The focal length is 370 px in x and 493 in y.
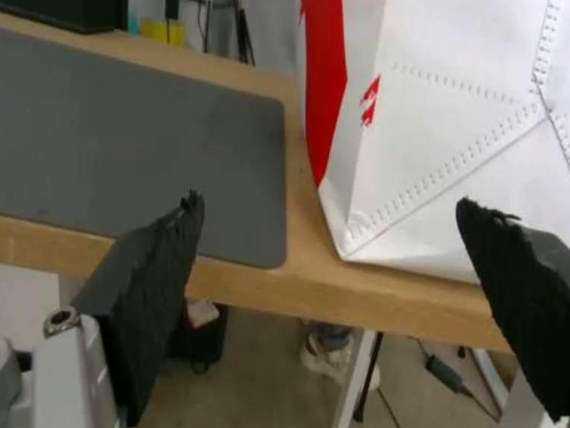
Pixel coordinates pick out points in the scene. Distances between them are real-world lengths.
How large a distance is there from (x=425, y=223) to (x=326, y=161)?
0.235 feet

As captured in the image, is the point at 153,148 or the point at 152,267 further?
the point at 153,148

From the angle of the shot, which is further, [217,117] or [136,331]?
[217,117]

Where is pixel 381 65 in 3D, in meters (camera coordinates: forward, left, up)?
(0.208, -0.055, 0.064)

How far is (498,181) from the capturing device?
211 mm

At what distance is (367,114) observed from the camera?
0.215 m

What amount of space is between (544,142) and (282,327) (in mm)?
1246

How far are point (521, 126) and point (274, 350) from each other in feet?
3.841

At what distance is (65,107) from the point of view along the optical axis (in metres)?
0.348

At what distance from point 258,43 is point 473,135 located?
271.8 centimetres

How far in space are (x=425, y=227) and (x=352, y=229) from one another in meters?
0.044

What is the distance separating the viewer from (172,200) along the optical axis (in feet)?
0.829

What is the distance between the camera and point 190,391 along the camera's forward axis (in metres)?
1.096

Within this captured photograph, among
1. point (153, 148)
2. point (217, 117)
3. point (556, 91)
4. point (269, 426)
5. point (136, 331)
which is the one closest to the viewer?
point (136, 331)

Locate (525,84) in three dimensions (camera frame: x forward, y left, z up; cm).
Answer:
(20.2, -13.7, 5.6)

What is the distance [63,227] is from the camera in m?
0.206

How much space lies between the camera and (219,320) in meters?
1.178

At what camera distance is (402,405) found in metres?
1.222

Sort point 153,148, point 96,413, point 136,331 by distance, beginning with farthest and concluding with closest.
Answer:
point 153,148 → point 136,331 → point 96,413

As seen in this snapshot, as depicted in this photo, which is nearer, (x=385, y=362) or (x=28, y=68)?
(x=28, y=68)

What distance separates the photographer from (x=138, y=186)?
10.15 inches

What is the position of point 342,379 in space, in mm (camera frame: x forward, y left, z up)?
(1236, -198, -421)

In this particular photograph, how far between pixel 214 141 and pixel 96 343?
11.56 inches
